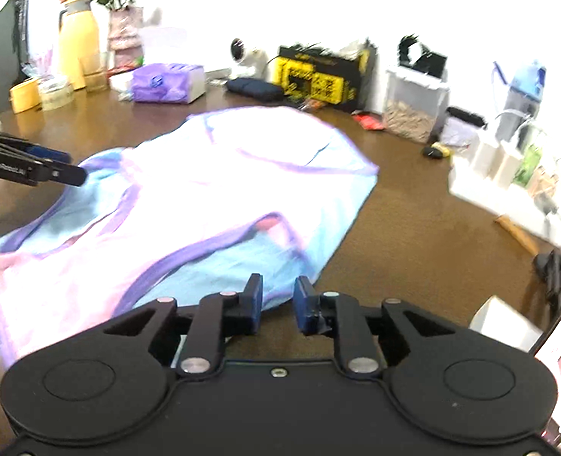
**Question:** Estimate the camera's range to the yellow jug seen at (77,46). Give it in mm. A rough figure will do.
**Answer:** 570 millimetres

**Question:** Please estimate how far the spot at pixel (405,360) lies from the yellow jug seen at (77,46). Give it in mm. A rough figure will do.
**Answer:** 994 millimetres

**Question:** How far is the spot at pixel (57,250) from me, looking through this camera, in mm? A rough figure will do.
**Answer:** 195 millimetres

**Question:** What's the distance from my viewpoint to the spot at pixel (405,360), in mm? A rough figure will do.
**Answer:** 56 millimetres

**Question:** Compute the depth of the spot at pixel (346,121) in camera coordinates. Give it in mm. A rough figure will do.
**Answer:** 500 millimetres

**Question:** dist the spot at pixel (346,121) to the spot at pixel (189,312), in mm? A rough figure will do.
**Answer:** 494 millimetres

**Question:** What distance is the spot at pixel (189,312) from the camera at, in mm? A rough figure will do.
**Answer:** 86 millimetres

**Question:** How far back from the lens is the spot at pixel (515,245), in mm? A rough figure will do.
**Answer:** 271 millimetres

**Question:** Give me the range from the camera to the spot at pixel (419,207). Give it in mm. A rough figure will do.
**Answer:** 309 millimetres

